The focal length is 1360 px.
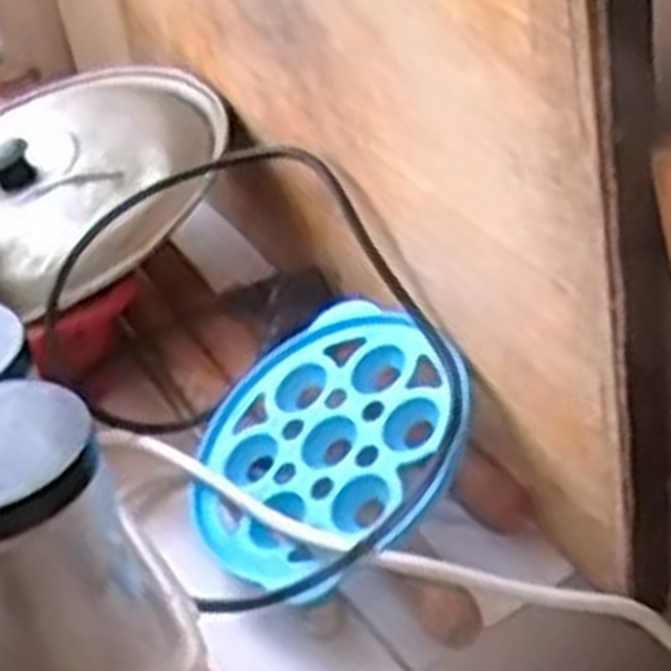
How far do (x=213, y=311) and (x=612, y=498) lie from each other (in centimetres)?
29.4

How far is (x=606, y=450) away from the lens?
0.569 m

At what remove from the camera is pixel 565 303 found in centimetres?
54.3

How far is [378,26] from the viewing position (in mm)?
600

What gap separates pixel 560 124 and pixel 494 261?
0.359 ft

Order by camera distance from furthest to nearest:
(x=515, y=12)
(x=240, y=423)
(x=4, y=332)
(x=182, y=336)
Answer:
(x=182, y=336) > (x=240, y=423) > (x=4, y=332) > (x=515, y=12)

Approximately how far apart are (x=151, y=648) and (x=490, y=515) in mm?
190

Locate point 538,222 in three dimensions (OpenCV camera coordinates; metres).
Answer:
(0.081, -0.045, 0.539)

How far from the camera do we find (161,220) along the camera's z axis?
76.0 cm

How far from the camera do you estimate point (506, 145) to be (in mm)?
538

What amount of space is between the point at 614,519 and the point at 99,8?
0.585 m

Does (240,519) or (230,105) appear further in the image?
(230,105)

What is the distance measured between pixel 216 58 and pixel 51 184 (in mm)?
120

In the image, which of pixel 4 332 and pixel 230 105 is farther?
pixel 230 105

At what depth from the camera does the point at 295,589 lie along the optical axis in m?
0.627

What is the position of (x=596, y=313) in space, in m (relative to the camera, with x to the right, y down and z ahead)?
(0.102, -0.008, 0.525)

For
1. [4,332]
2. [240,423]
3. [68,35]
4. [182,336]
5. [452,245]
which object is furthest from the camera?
[68,35]

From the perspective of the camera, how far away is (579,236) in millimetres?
514

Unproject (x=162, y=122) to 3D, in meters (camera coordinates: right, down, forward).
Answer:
(-0.104, -0.129, 0.831)

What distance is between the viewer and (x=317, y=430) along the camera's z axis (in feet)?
2.217

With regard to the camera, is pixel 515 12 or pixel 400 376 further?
pixel 400 376

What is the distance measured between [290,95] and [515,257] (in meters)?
0.208

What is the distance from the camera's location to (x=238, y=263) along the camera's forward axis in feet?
2.977
